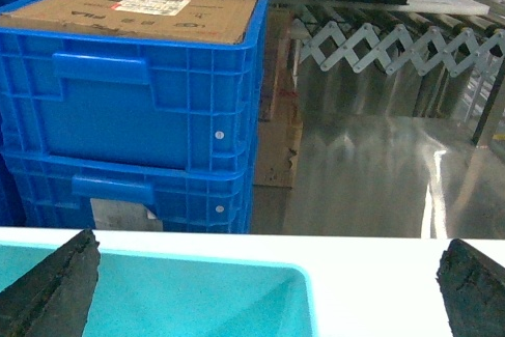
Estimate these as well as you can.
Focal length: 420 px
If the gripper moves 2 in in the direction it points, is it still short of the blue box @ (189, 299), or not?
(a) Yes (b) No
(a) Yes

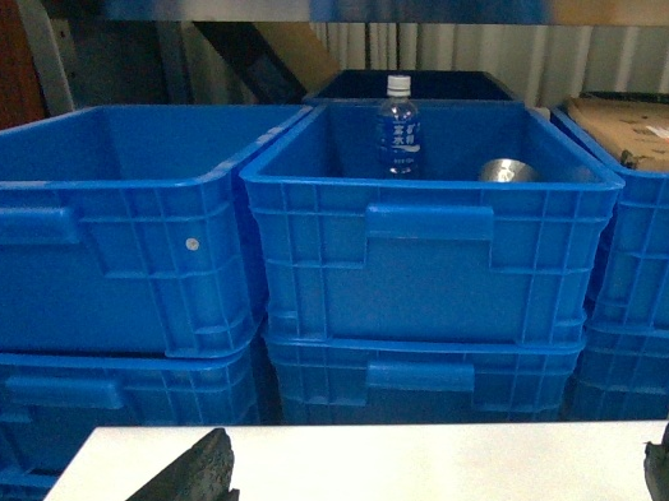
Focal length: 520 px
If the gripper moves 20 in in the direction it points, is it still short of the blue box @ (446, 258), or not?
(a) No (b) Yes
(a) No

